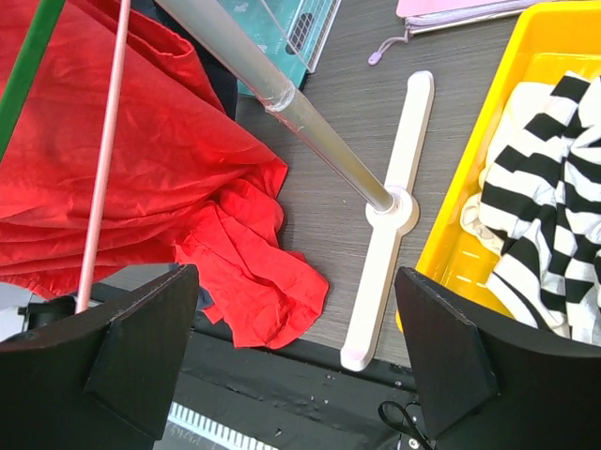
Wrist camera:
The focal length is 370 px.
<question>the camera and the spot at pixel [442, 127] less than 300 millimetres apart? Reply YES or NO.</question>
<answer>NO</answer>
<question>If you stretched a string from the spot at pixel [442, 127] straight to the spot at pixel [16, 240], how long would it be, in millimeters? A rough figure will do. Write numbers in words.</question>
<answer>Four hundred seventy-five millimetres</answer>
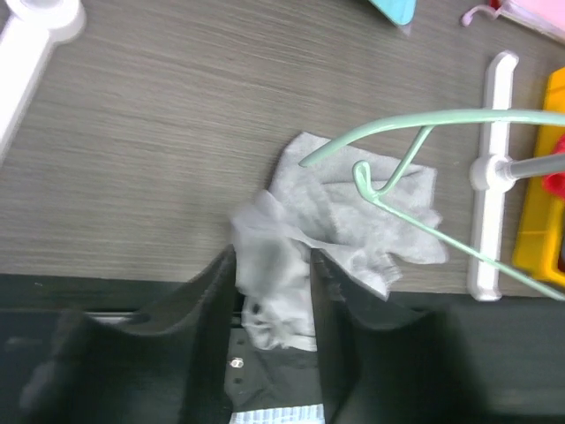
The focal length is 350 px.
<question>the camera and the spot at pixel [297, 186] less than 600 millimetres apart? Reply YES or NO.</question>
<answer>YES</answer>
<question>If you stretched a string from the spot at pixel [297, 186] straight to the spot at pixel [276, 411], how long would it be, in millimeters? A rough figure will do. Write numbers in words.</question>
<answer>Two hundred forty-nine millimetres</answer>
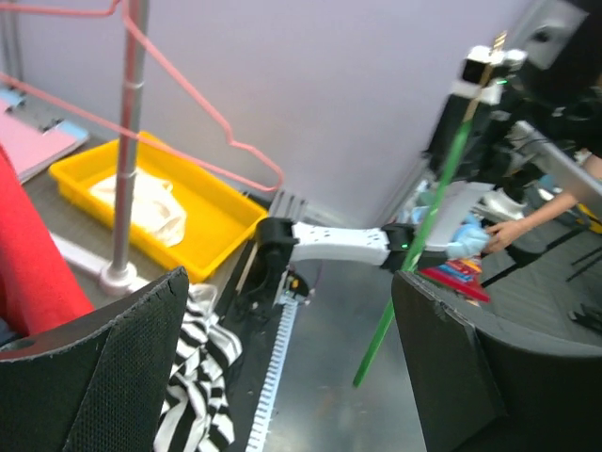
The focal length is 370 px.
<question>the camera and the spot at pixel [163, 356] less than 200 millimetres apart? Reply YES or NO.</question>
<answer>YES</answer>
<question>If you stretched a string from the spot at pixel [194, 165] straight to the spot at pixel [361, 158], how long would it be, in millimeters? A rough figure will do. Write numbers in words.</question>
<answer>Four hundred two millimetres</answer>
